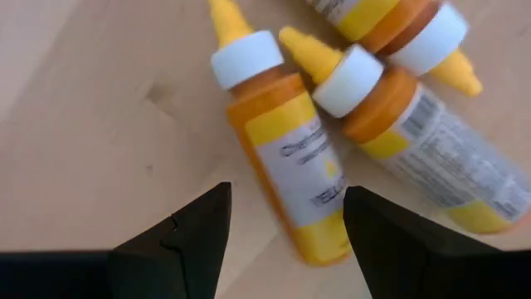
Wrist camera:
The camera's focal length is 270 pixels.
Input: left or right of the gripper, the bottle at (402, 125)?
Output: right
